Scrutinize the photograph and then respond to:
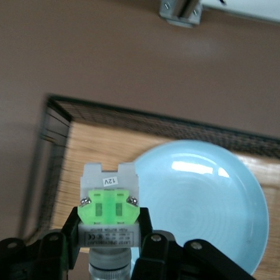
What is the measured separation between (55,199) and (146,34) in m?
0.347

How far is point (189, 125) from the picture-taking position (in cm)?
19.7

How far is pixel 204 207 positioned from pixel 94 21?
381mm

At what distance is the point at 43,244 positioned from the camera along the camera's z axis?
10.8 centimetres

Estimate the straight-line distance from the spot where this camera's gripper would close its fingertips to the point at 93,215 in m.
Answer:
0.036

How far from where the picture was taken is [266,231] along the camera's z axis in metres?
0.271

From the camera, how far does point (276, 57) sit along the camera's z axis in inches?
18.42

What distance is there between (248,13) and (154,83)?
0.743ft

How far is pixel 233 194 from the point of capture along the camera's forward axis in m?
0.281

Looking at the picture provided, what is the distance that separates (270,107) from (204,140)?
28.6 centimetres

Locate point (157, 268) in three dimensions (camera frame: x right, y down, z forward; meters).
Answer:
(0.007, 0.050, 0.088)

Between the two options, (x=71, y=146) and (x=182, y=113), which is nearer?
(x=71, y=146)

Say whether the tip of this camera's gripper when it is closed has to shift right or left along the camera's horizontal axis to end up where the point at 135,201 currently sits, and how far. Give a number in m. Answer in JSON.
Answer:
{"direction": "right", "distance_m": 0.019}

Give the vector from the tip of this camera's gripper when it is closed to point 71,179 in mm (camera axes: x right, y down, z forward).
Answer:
(-58, -18, 98)

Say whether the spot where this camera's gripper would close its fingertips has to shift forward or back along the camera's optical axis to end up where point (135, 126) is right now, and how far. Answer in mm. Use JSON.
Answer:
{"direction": "forward", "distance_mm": 85}

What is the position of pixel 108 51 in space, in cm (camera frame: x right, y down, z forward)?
(-6.0, -16.9, 43.0)

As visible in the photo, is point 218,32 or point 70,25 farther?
point 218,32

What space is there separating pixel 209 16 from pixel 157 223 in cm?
40.7

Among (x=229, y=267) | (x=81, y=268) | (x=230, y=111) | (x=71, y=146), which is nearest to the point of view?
(x=229, y=267)

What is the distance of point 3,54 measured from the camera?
0.407 metres

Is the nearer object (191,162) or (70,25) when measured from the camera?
(191,162)

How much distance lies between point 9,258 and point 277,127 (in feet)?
1.636

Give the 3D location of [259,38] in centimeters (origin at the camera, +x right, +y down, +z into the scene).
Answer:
(23.7, -20.1, 46.5)

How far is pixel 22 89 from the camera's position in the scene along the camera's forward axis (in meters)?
0.408

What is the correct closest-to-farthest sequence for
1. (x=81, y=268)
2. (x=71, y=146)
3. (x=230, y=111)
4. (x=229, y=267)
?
1. (x=229, y=267)
2. (x=71, y=146)
3. (x=81, y=268)
4. (x=230, y=111)

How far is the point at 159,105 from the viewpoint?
1.430ft

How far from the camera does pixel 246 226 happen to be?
0.282 metres
